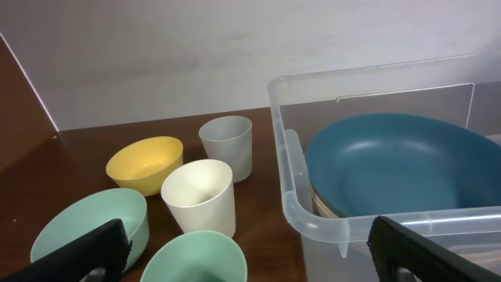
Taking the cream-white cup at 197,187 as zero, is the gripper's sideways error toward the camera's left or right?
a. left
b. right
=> b
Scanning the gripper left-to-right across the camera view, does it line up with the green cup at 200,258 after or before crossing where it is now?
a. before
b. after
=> a
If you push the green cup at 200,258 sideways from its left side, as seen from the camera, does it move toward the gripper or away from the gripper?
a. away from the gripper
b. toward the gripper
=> b
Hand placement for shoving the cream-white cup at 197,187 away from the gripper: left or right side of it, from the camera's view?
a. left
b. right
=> b
